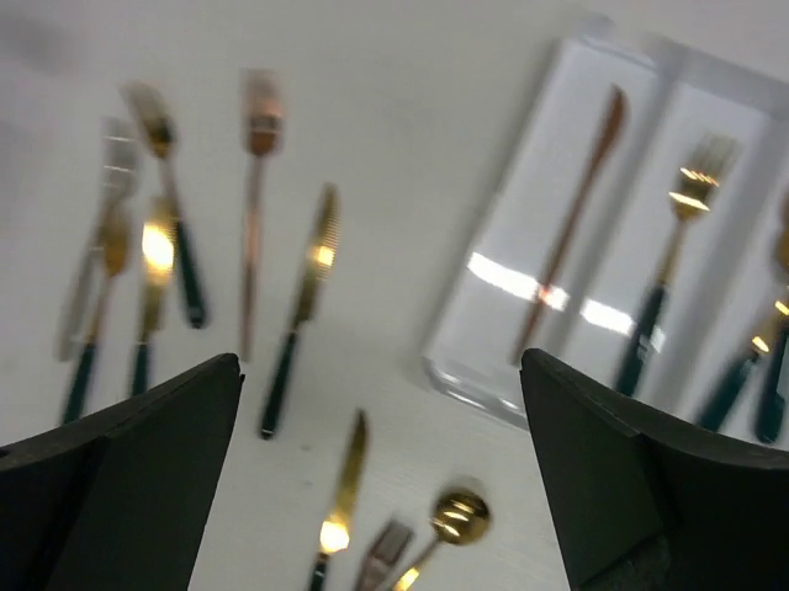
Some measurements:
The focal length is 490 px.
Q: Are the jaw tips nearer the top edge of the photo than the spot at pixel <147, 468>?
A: Yes.
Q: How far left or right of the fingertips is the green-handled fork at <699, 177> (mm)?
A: 216 mm to the right or so.
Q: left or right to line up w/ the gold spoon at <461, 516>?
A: right
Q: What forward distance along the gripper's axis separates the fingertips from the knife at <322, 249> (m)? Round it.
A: Around 0.18 m to go.
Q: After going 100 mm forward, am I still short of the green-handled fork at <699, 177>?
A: Yes.
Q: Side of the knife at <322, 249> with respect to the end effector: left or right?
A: Should be left.
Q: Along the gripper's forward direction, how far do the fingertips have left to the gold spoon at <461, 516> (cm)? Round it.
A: 2 cm ahead.
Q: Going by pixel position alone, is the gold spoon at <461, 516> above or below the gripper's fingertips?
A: The gold spoon at <461, 516> appears below the gripper's fingertips in the shot.
